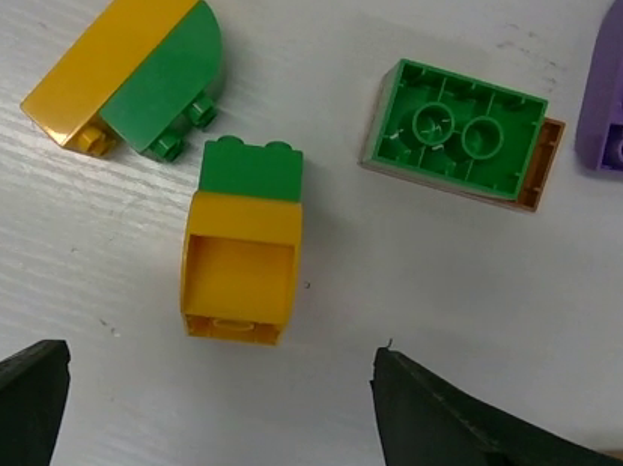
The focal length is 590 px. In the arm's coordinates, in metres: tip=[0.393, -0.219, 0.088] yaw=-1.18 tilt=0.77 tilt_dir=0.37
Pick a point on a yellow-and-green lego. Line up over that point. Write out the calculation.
Yellow-and-green lego: at (243, 251)
Going straight down, the gripper lands at: (219, 331)
Offset right in the image ~ 0.007 m
Offset up in the image ~ 0.026 m
Image right, in the arm's axes = (cos(yaw), sin(yaw)) = (cos(-1.18), sin(-1.18)) = (0.381, -0.925)
Image up, in the arm's axes = (-sin(yaw), cos(yaw)) = (0.925, 0.381)
Move = offset right * image right + offset up * image up = 0.007 * (0.381, -0.925) + 0.026 * (0.925, 0.381) = (0.027, 0.003) m
New position = tip + move = (0.393, -0.219) + (0.027, 0.003) = (0.420, -0.216) m
Distance to move = sqrt(0.027**2 + 0.003**2) = 0.027 m
Lined up before moving (within 0.02 m)? 0.027 >= 0.02, so no
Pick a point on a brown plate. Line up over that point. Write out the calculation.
Brown plate: at (537, 176)
Going straight down, the gripper lands at: (219, 331)
Offset right in the image ~ 0.110 m
Offset up in the image ~ 0.051 m
Image right, in the arm's axes = (cos(yaw), sin(yaw)) = (cos(-1.18), sin(-1.18)) = (0.381, -0.925)
Image up, in the arm's axes = (-sin(yaw), cos(yaw)) = (0.925, 0.381)
Move = offset right * image right + offset up * image up = 0.110 * (0.381, -0.925) + 0.051 * (0.925, 0.381) = (0.089, -0.082) m
New position = tip + move = (0.393, -0.219) + (0.089, -0.082) = (0.482, -0.301) m
Distance to move = sqrt(0.089**2 + (-0.082)**2) = 0.121 m
Lined up before moving (within 0.02 m)? 0.121 >= 0.02, so no
